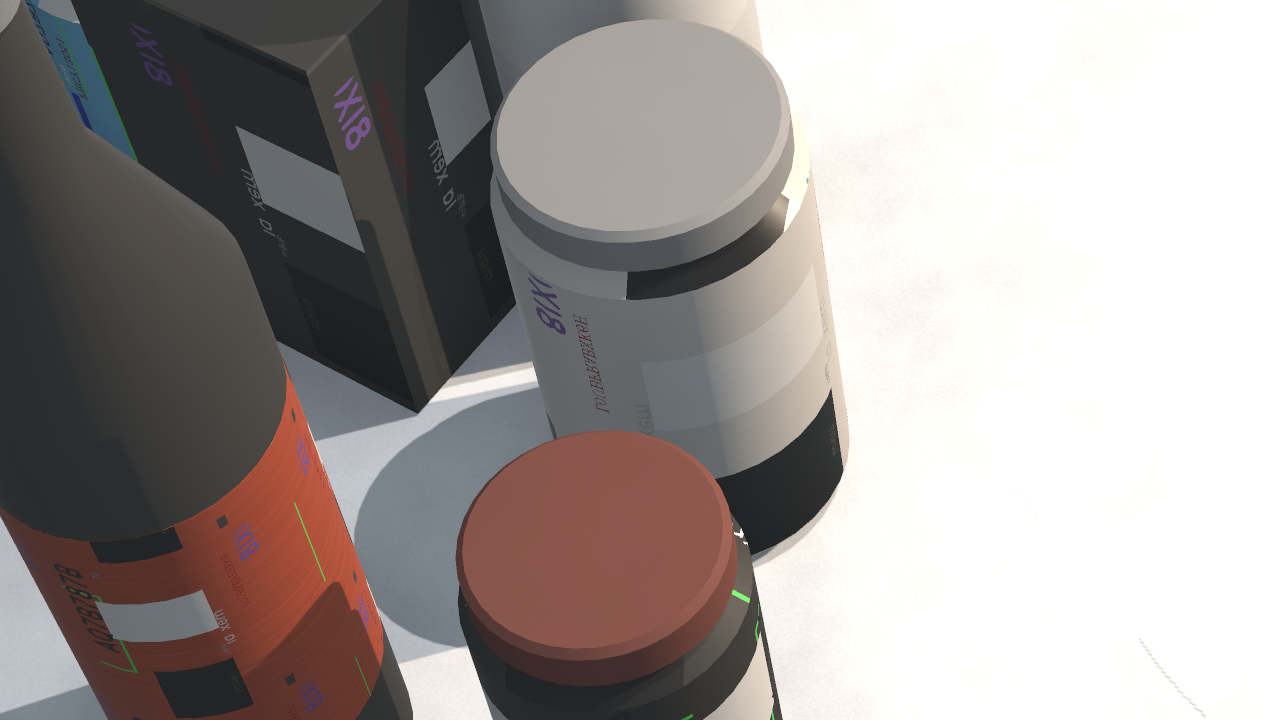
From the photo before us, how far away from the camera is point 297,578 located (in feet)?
2.369

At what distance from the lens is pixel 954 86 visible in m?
0.937

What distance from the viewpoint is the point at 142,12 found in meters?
0.804

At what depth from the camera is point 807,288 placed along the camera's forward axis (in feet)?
2.531

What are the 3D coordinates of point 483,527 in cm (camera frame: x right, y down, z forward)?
(-3.7, 4.0, 70.7)

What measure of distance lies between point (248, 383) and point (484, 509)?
70 millimetres

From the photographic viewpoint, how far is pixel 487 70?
912mm

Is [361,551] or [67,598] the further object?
[361,551]

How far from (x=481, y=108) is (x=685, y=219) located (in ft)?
0.451

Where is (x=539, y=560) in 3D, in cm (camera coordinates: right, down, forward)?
(-2.4, 4.7, 69.9)

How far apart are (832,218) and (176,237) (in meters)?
0.303

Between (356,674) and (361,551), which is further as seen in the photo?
(361,551)

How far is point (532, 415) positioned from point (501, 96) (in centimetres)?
10.8

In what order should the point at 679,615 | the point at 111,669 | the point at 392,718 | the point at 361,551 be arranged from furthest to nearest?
1. the point at 361,551
2. the point at 392,718
3. the point at 111,669
4. the point at 679,615

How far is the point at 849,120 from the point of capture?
93.4 cm

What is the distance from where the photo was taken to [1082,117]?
3.022 feet

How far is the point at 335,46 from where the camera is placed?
30.59 inches

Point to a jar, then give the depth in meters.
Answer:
(612, 588), 0.691 meters
